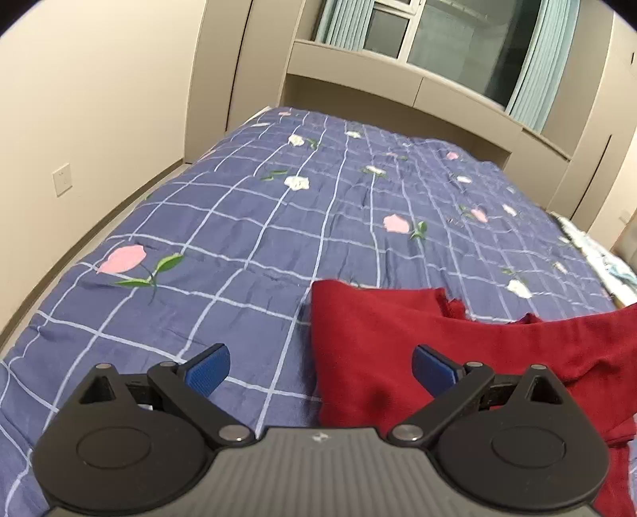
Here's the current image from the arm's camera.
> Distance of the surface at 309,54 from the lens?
1.185 m
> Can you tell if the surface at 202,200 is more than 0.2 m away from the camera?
yes
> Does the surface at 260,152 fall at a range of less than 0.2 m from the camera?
no
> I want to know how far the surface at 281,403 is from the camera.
0.180 m
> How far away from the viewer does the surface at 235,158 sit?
0.474 m
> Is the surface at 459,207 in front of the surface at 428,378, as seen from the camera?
no
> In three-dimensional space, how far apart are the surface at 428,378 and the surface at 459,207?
0.558 m
